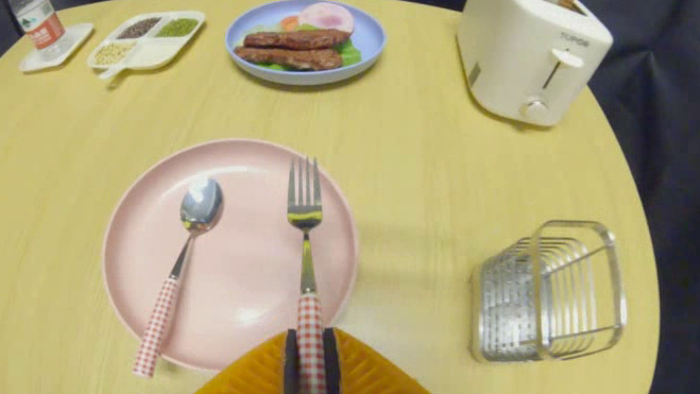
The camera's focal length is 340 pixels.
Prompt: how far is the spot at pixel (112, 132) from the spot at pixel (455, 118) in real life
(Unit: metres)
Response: 0.391 m

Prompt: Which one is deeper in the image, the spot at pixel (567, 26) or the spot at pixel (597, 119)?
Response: the spot at pixel (597, 119)

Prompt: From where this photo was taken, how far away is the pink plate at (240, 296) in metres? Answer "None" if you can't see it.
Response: 0.241 m

